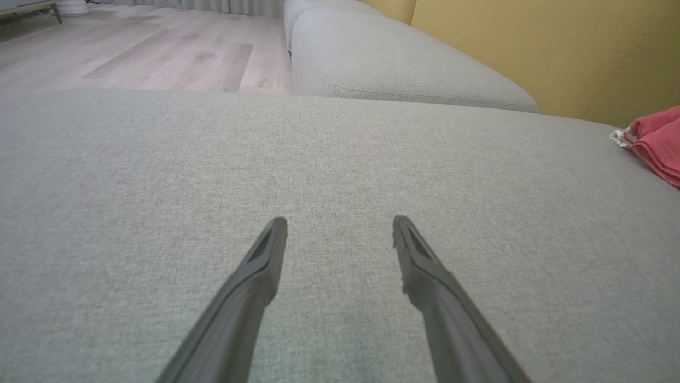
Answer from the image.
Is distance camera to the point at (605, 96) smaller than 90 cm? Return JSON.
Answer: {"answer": true}
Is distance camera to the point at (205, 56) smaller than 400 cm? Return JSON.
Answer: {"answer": true}
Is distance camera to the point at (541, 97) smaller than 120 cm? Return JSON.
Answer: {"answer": true}
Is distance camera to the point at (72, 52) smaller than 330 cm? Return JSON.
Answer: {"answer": true}
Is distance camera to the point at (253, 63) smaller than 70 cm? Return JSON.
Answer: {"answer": false}
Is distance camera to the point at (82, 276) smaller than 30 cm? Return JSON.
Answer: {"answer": true}
